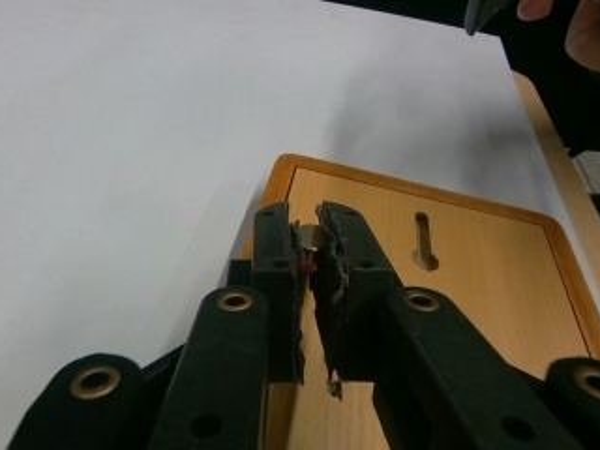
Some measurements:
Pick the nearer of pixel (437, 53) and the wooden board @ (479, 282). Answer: The wooden board @ (479, 282), it seems.
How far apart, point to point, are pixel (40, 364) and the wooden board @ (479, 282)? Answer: It's about 0.143 m.
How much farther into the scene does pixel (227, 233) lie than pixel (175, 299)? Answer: by 0.026 m
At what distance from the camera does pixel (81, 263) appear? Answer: I'd say 0.144 m.
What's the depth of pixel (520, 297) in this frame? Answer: I'd estimate 0.141 m.
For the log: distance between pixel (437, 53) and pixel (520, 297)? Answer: Close to 0.260 m.
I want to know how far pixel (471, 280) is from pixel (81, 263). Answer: The distance is about 0.138 m.
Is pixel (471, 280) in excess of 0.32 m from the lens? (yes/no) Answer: No.
